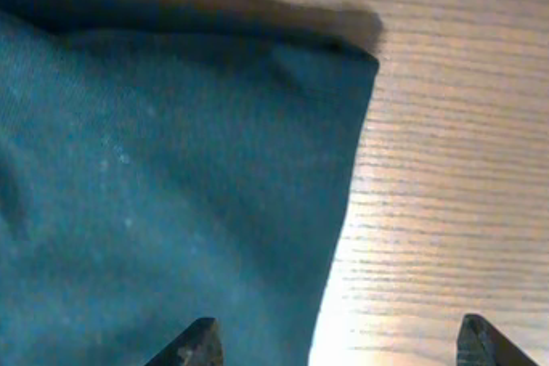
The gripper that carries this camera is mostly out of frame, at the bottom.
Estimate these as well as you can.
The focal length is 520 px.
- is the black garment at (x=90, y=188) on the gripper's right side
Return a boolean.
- false
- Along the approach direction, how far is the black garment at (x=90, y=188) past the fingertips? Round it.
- 9 centimeters
